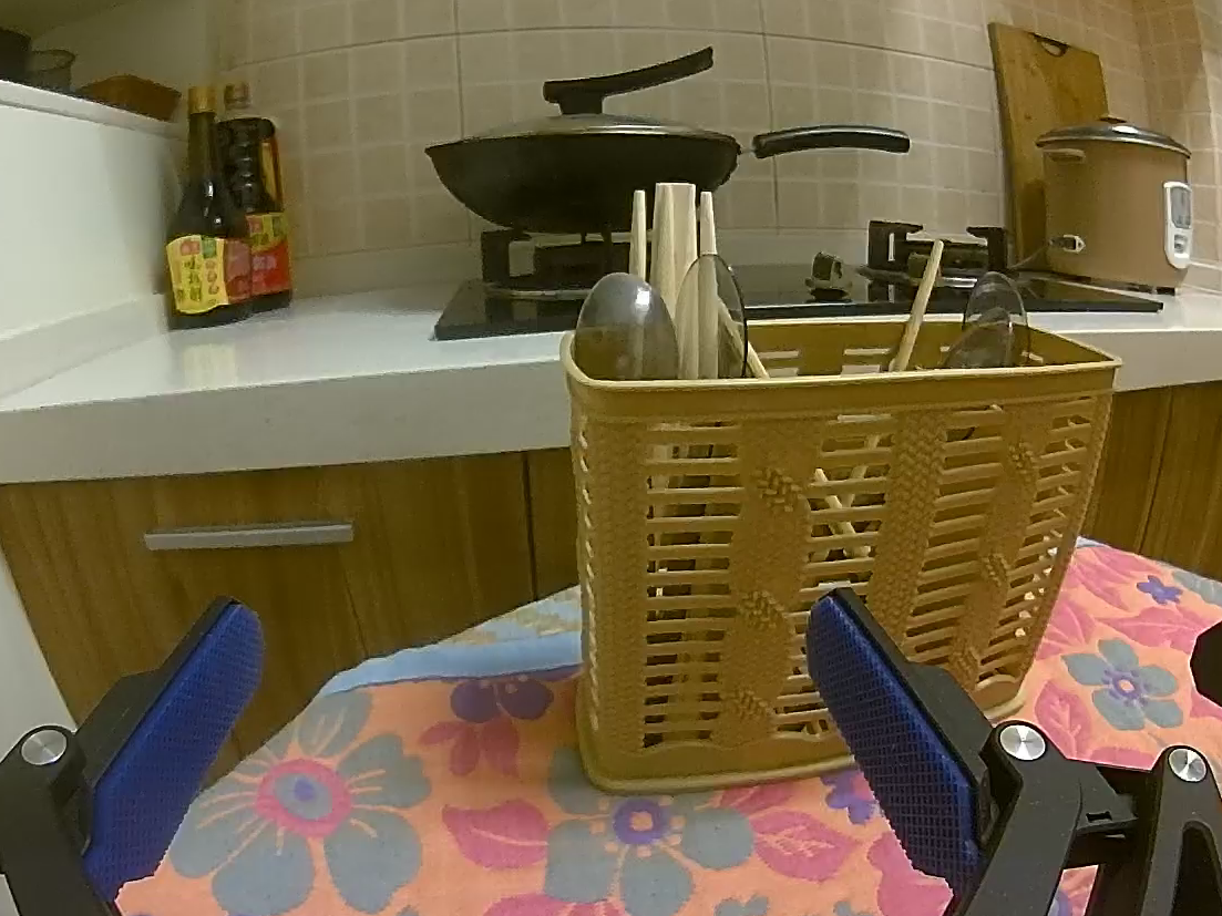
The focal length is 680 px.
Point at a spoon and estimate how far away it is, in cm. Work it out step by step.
Pixel: (625, 336)
Opposite edges: (576, 326), (673, 326)
Span in pixels = 673 - 576 = 97 px
True span ≈ 3.1 cm
Depth = focal length × true span / span in pixels = 680 × 3.1 / 97 = 21.7 cm
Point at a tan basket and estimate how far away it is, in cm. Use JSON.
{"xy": [933, 491], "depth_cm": 17.1}
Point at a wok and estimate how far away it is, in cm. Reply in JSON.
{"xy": [570, 171], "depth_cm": 55.3}
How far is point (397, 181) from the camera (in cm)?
90.0
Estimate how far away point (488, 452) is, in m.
0.38
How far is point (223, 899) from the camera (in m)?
0.16
